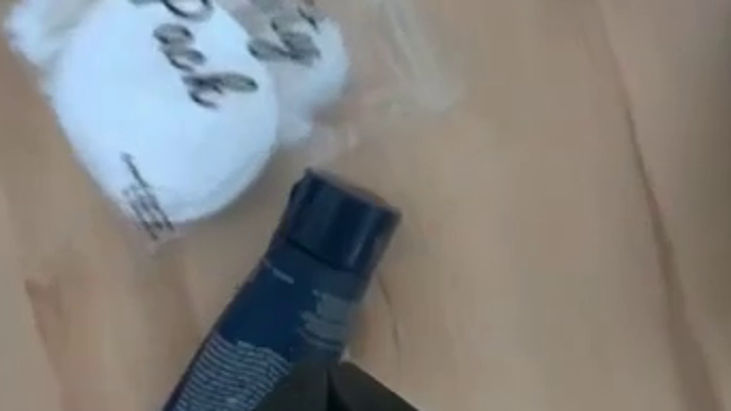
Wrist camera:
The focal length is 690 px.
The white packet at (x=171, y=94) lies at a distance from the small dark blue tube at (x=269, y=333) of about 6.9 cm.
The small dark blue tube at (x=269, y=333) is at a depth of 18.4 cm.
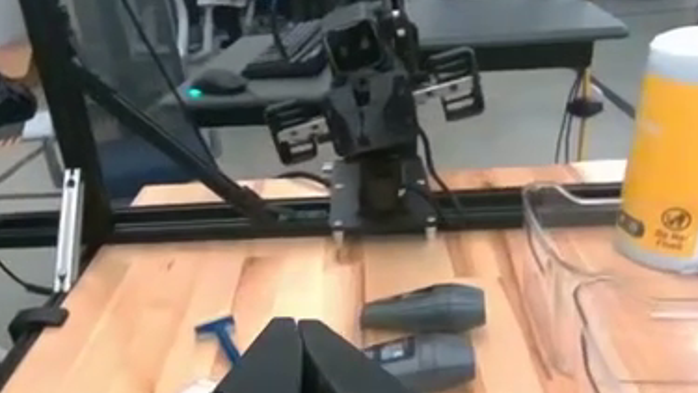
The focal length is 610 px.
The light wooden table at (x=144, y=338) lies at a distance from the thin blue razor at (x=220, y=338) of about 8.1 cm.
The thin blue razor at (x=220, y=338) is at a depth of 55.2 cm.
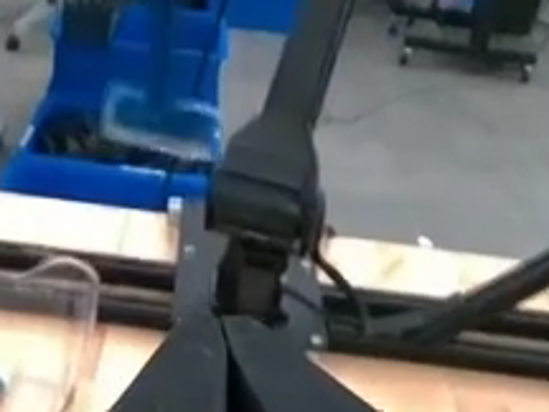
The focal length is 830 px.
The surface at (x=54, y=95) lies at a distance from the surface at (x=245, y=95) of about 94.3 cm.
The surface at (x=402, y=237) is at a depth of 253.3 cm.
